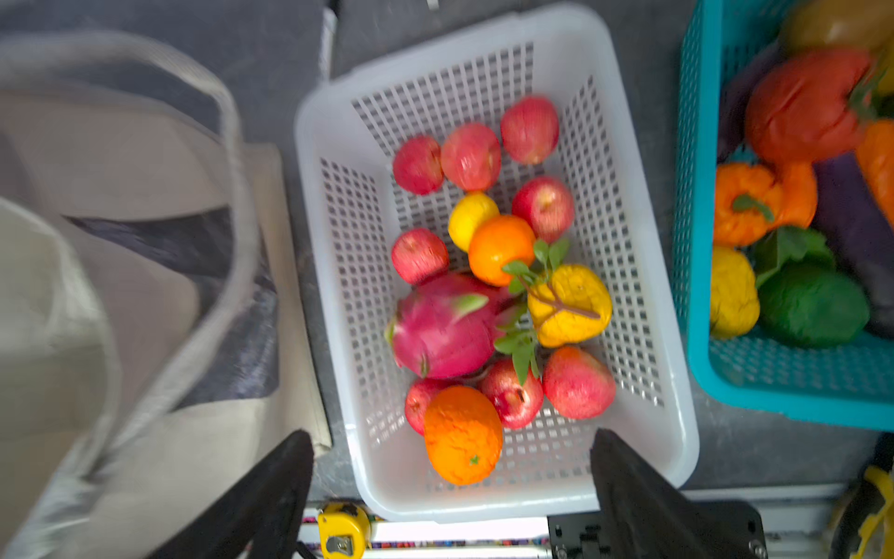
Q1. To get the orange at <463, 427> to the white basket at <454, 80>, which way does it have to go in the frame: down or up?
A1. up

Q2. Judging by the camera view, is the yellow fruit at <476, 208> farther away than 0.46 meters from the gripper's fingertips, straight-line?
A2. no

Q3. Going by the picture alone, is the orange at <463, 427> up or down from the pink dragon fruit at <442, 332>? One word.
A3. down

Q4. fingertips to the left of the orange at <463, 427>?
A4. yes

Q5. Moving forward 0.61 meters, would the gripper's fingertips stop short of the white basket at <454, 80>?
A5. no

